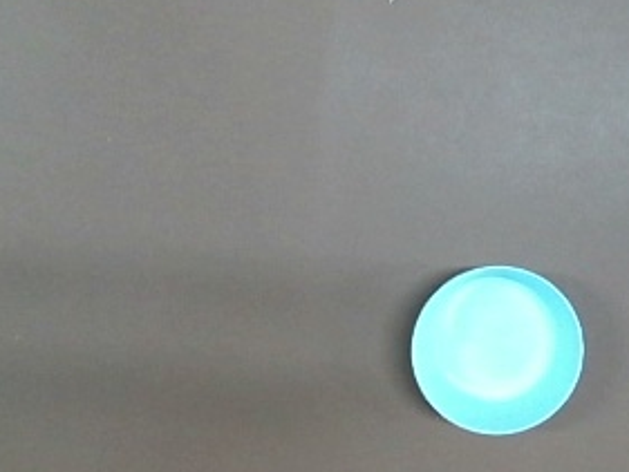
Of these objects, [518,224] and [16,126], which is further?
[16,126]

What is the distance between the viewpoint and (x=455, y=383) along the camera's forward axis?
62.1 cm

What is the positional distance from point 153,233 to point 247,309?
0.291 ft

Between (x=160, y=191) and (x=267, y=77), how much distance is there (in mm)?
115

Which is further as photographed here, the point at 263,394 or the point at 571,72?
the point at 263,394

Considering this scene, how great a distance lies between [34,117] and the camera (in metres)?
0.66

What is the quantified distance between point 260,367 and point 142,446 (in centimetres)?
11.0

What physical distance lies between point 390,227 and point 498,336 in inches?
4.40

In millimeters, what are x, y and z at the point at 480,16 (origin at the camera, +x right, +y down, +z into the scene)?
(119, -156, 613)

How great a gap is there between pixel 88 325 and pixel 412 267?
24.6 centimetres

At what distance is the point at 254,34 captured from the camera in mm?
636

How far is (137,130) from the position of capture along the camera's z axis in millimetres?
653

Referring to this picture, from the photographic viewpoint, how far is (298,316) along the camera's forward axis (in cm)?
64.7

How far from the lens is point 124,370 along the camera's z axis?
2.190ft

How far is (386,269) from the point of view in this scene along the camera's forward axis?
2.086 ft

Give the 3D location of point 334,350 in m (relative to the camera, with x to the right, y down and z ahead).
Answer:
(0.016, 0.085, 0.645)

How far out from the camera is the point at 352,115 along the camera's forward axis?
0.63m

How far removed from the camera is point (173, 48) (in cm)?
64.5

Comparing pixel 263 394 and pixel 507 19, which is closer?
pixel 507 19

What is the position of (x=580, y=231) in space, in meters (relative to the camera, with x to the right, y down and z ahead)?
(0.194, -0.003, 0.615)

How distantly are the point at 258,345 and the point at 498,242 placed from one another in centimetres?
19.3
